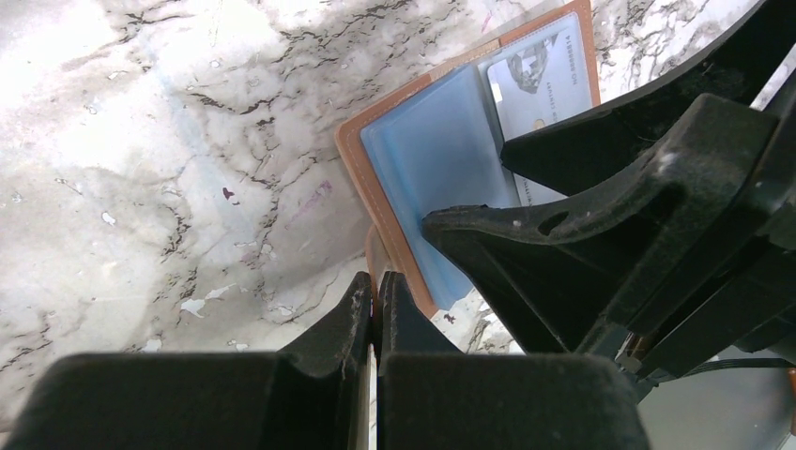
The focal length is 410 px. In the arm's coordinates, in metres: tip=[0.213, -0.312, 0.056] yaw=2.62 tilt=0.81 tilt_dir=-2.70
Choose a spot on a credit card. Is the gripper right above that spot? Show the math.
Credit card: at (540, 89)
Where the gripper would land: (337, 253)
Gap right in the image: about 0.105 m
Gap up in the image: about 0.075 m
Image right, in the arm's axes = (cos(yaw), sin(yaw)) = (cos(2.62), sin(2.62)) = (-0.867, 0.498)
Image up, in the arm's axes = (-sin(yaw), cos(yaw)) = (-0.498, -0.867)
Move = gap right * image right + gap up * image up = 0.105 * (-0.867, 0.498) + 0.075 * (-0.498, -0.867) = (-0.128, -0.013) m
Target = tip + move = (0.213, -0.312) + (-0.128, -0.013) = (0.085, -0.325) m
Length of the move = sqrt((-0.128)^2 + (-0.013)^2) = 0.129 m
Lined up (within 0.02 m)? 0.129 >= 0.02, so no
